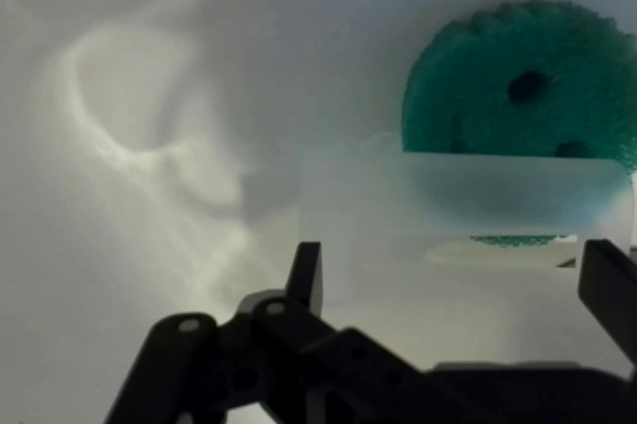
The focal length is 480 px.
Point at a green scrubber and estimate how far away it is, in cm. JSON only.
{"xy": [532, 86], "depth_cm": 18.1}
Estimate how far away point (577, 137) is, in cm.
18.7
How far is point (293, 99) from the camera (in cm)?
21.9
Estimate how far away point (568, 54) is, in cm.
17.3
